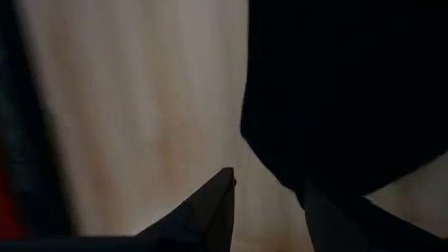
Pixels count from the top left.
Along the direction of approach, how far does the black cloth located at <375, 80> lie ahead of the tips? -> about 0.021 m
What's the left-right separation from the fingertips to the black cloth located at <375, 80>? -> right: 0.043 m
